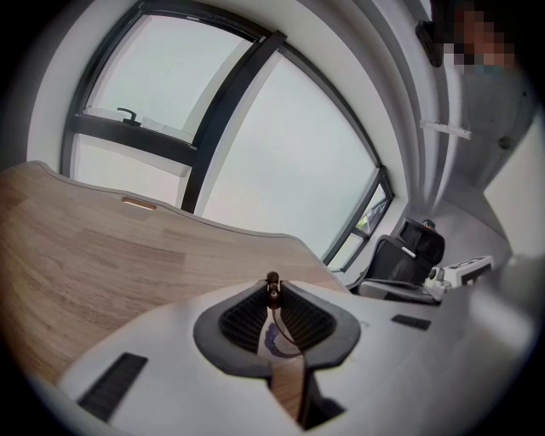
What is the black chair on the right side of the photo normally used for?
Sitting
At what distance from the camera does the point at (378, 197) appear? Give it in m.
approx. 1.728 m
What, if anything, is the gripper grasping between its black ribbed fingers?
Nothing clearly visible
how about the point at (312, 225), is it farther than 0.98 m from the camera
yep
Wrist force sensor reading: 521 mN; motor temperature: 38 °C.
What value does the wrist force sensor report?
The wrist force sensor reports 521 mN.
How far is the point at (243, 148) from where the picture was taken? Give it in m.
approx. 0.696 m
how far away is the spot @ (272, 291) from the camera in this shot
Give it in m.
approx. 0.096 m
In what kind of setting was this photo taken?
An indoor room resembling an office
